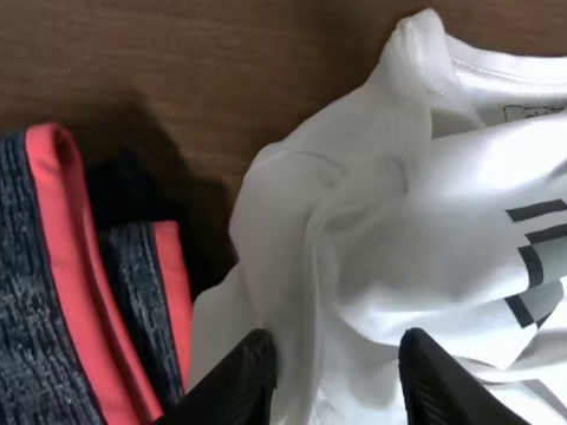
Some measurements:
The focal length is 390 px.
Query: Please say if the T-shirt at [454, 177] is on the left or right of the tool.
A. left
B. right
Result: B. right
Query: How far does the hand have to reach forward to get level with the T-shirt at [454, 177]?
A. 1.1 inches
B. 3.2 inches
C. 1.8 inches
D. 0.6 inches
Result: B. 3.2 inches
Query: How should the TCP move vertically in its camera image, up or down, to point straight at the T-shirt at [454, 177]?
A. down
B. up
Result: B. up
